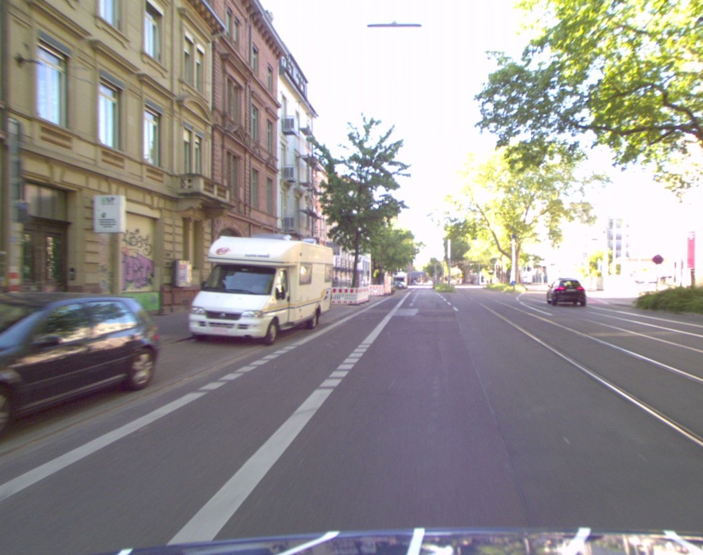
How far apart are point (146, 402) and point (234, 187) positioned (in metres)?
20.2

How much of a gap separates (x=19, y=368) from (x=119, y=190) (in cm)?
1261

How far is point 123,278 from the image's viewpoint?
697 inches

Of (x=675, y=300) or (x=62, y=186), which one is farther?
(x=675, y=300)

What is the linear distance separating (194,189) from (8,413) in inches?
615

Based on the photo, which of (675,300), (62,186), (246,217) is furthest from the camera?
(246,217)

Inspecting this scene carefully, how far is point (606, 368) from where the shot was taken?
7.89 m

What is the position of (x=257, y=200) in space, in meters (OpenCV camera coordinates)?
(-5.18, -4.51, 29.84)

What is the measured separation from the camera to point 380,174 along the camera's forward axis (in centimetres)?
3945

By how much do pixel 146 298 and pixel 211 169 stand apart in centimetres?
755

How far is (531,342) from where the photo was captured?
36.6 feet

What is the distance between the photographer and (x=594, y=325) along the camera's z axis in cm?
1482

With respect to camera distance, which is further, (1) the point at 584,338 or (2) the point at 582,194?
(2) the point at 582,194

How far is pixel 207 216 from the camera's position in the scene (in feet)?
74.1

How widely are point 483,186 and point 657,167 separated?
103ft

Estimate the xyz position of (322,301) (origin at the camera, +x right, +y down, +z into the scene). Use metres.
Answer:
(-0.82, 0.80, 16.82)

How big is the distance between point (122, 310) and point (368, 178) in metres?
28.8

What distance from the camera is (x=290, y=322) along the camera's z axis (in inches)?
539

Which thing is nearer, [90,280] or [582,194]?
[90,280]

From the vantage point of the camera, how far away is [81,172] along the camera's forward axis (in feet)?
49.8

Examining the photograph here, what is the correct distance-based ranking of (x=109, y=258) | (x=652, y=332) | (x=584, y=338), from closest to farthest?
(x=584, y=338)
(x=652, y=332)
(x=109, y=258)

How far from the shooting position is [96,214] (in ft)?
50.9

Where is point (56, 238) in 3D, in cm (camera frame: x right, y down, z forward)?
(-800, -106, 1496)
